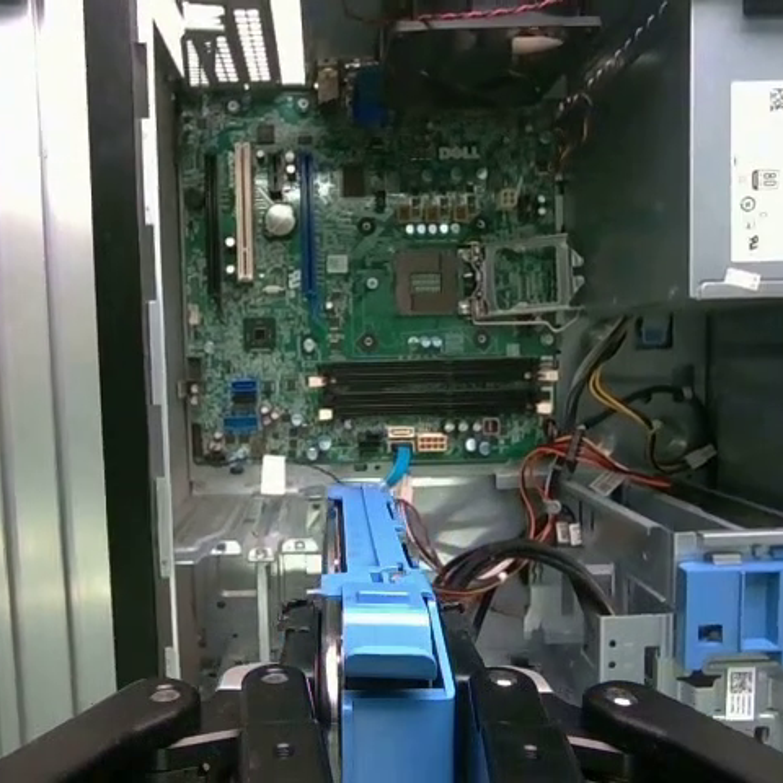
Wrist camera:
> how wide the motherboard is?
Roughly 24.6 cm
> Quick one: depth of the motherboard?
Roughly 41.9 cm
